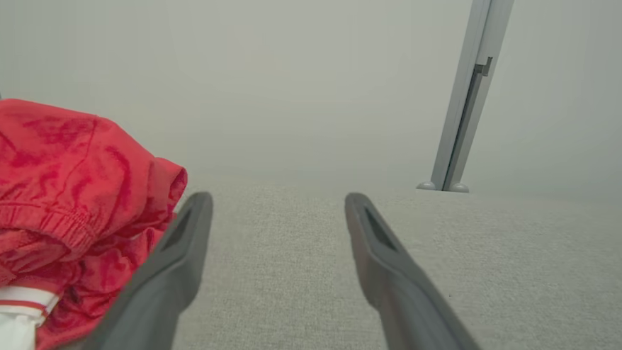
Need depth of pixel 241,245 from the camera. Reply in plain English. Maybe 320mm.
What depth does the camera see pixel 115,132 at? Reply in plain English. It's 253mm away.
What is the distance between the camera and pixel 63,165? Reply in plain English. Close to 232mm.
